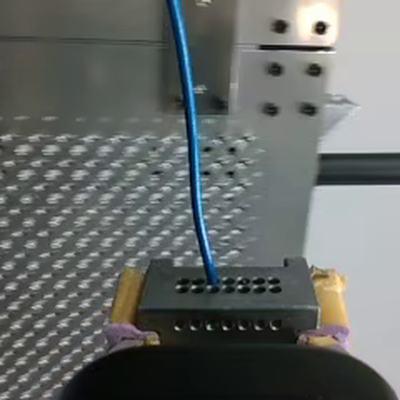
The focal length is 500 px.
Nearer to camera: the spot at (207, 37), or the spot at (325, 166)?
the spot at (207, 37)
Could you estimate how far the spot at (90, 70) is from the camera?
approximately 37.5 cm
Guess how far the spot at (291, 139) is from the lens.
approximately 40.6 cm
